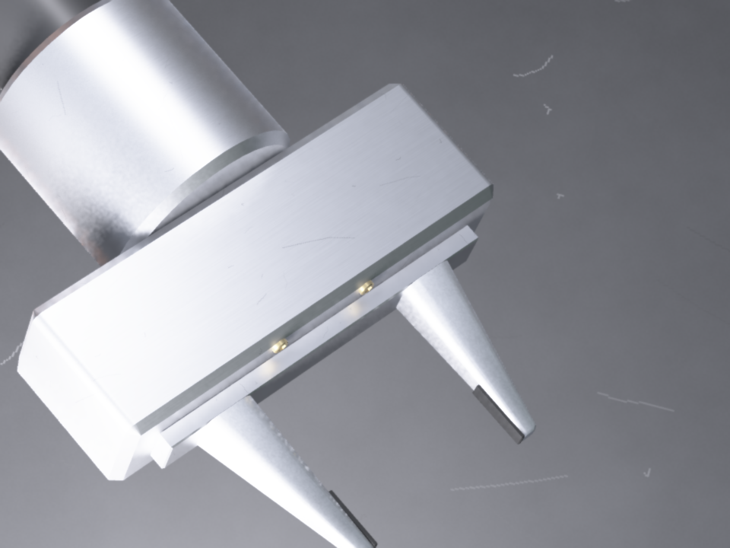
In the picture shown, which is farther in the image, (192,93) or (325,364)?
(325,364)

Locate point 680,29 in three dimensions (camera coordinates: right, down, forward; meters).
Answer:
(0.127, -0.098, 1.229)

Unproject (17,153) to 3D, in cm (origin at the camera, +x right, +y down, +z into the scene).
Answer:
(-10.3, -3.6, 90.4)

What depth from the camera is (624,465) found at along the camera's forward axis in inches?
44.74

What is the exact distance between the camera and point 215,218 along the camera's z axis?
0.888m

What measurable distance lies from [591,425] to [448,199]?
25.4cm

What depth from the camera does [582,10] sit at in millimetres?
1233

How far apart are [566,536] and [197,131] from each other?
30.3 centimetres

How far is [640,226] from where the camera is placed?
118.5cm

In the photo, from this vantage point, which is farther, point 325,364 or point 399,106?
point 325,364

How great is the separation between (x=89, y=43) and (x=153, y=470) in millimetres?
281

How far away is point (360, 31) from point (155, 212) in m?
0.362

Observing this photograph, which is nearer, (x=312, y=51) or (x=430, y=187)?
(x=430, y=187)

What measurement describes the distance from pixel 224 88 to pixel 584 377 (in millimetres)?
301

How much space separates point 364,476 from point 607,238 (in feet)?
0.454

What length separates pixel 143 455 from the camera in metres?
0.870

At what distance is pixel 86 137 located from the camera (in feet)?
2.903

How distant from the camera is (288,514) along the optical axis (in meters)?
1.125

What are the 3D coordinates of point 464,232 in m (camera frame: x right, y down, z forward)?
(0.030, -0.012, 0.919)

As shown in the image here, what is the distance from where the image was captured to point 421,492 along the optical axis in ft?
3.707

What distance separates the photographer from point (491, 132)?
47.44 inches
